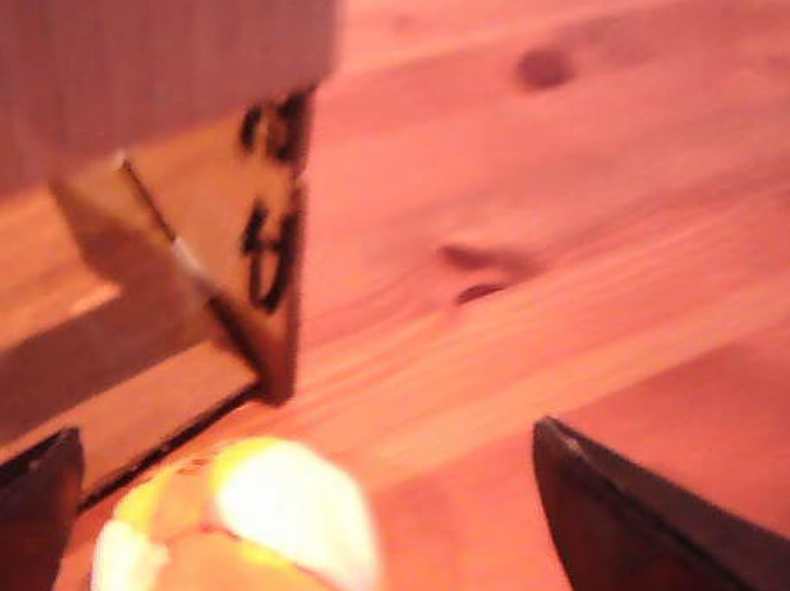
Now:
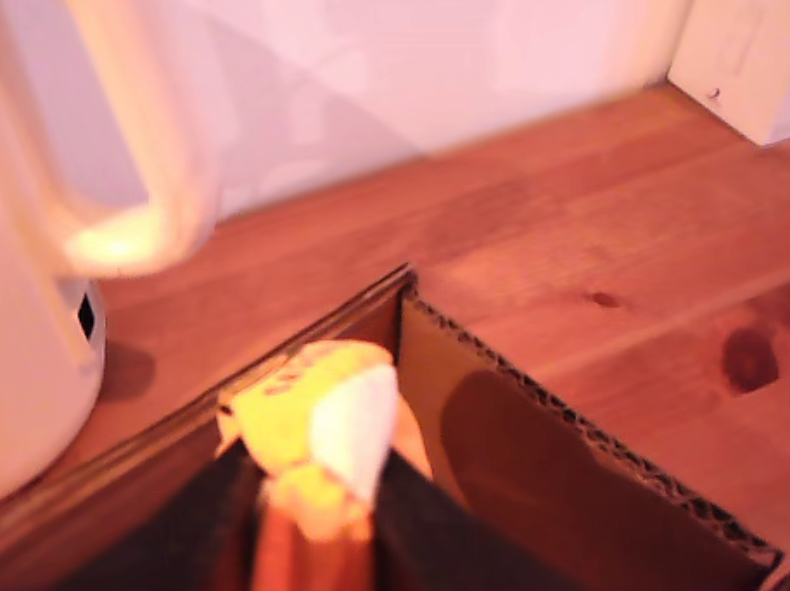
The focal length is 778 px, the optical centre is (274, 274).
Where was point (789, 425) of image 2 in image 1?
[577, 117]
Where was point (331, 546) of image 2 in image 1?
moved
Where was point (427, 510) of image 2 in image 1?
on the gripper
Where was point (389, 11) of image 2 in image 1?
out of view
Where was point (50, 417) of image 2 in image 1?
out of view
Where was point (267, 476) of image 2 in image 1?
moved
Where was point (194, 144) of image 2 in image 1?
out of view
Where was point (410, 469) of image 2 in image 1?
on the gripper
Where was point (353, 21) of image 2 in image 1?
out of view
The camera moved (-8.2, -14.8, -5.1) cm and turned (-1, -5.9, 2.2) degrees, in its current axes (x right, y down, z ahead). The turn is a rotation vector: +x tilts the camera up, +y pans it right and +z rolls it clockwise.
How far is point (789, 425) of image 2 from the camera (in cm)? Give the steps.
In image 1: (577, 117)
Lens distortion: small
With the camera's turn undone = (577, 117) rotated by (1, 5.9, -2.2) degrees = (668, 81)
Shift in y = 81 - 425 = -344 px
Pixels from centre = 81 - 274 = -193 px
Depth = (focal length * move down - pixels from centre * move ahead) / shift = (778 * (-14.8) - (-193) * (-5.1)) / (-344) = (-11514.4 - 984.3) / (-344) = -12498.7 / (-344) = 36.3 cm
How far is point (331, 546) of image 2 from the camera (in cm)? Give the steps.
In image 1: it moved, so can't triangulate
Depth by eye ≈ 9.8 cm
